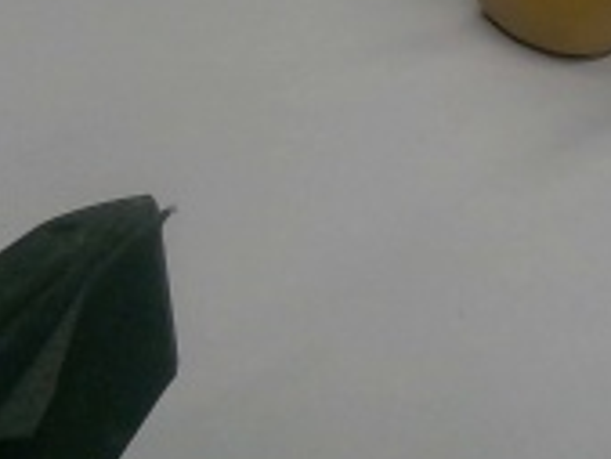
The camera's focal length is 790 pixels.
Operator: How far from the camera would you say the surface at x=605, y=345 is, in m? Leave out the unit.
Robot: 0.194
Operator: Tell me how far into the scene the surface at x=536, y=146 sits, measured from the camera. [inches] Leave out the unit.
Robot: 10.0
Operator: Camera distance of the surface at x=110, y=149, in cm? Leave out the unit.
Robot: 25.1
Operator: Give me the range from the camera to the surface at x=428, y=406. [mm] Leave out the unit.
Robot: 182
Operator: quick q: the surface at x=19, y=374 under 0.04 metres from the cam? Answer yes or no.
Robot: No.
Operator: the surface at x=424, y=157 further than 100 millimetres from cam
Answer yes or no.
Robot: Yes.
